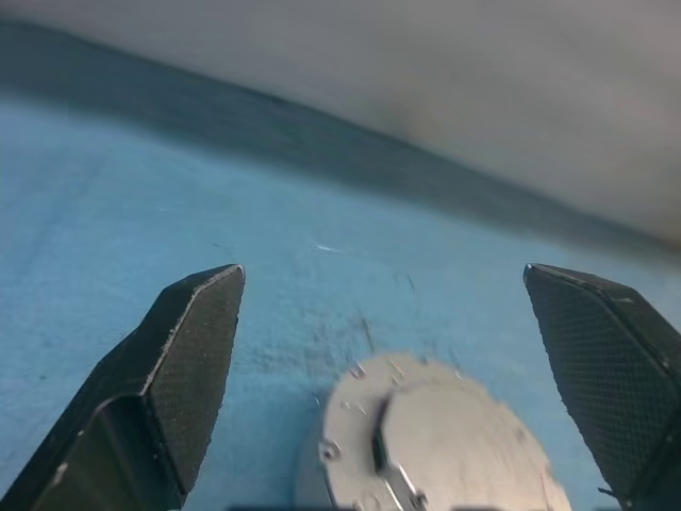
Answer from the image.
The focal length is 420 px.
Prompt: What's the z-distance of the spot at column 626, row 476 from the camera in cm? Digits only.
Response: 7

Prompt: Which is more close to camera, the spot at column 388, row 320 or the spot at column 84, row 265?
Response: spot at column 84, row 265

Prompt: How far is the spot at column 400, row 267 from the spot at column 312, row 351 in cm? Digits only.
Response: 13

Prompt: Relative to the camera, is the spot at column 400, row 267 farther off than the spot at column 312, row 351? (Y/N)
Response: Y.

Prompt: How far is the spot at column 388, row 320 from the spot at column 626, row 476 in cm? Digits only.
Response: 20

